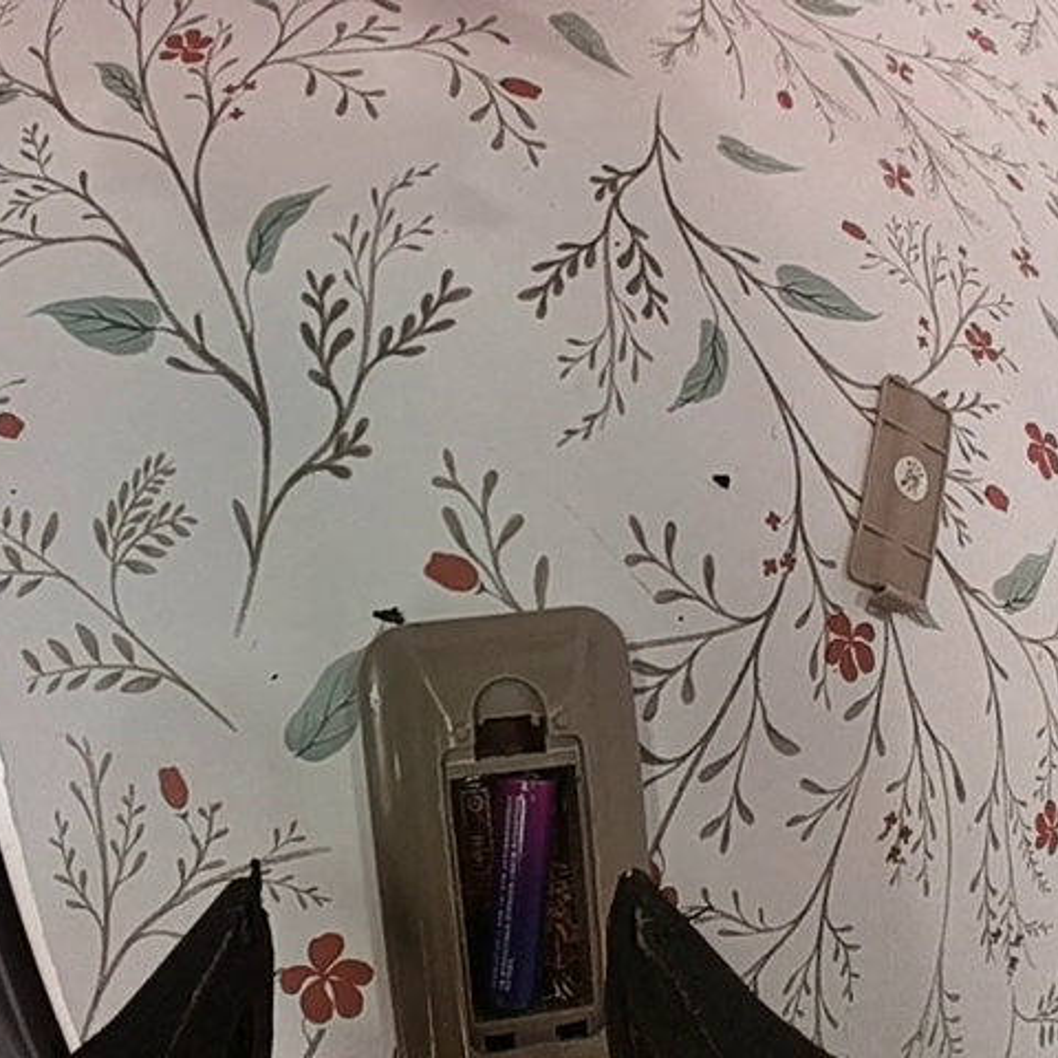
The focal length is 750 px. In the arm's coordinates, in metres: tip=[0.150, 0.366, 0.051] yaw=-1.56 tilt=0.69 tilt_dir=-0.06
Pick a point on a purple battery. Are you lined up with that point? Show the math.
Purple battery: at (523, 803)
Spot straight below the gripper: (429, 873)
Error right in the picture ≈ 0.016 m
Error up in the picture ≈ 0.011 m
Picture right, in the arm's axes = (cos(yaw), sin(yaw)) = (cos(-1.56), sin(-1.56)) = (0.011, -1.000)
Picture up, in the arm's axes = (-sin(yaw), cos(yaw)) = (1.000, 0.011)
Move = error right * picture right + error up * picture up = 0.016 * (0.011, -1.000) + 0.011 * (1.000, 0.011) = (0.011, -0.016) m
Target = tip + move = (0.150, 0.366) + (0.011, -0.016) = (0.161, 0.350) m
Distance to move = sqrt(0.011^2 + (-0.016)^2) = 0.019 m
Lined up (within 0.02 m)? 0.019 < 0.02, so yes
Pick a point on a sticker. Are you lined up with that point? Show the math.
Sticker: at (911, 474)
Spot straight below the gripper: (429, 873)
Error right in the picture ≈ 0.120 m
Error up in the picture ≈ 0.075 m
Picture right, in the arm's axes = (cos(yaw), sin(yaw)) = (cos(-1.56), sin(-1.56)) = (0.011, -1.000)
Picture up, in the arm's axes = (-sin(yaw), cos(yaw)) = (1.000, 0.011)
Move = error right * picture right + error up * picture up = 0.120 * (0.011, -1.000) + 0.075 * (1.000, 0.011) = (0.076, -0.119) m
Target = tip + move = (0.150, 0.366) + (0.076, -0.119) = (0.226, 0.247) m
Distance to move = sqrt(0.076^2 + (-0.119)^2) = 0.141 m
Lined up (within 0.02 m)? 0.141 >= 0.02, so no
